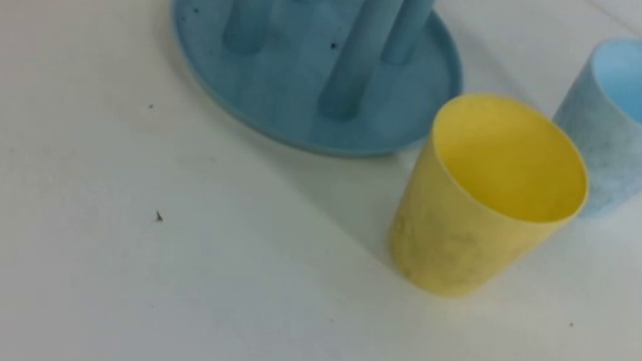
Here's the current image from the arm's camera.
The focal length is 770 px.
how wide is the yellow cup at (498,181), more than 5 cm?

Yes

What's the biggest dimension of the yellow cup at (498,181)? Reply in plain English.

Lengthwise, the yellow cup at (498,181) comes in at around 10.1 cm.

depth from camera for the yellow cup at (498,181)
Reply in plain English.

The yellow cup at (498,181) lies at roughly 40.2 cm from the camera.

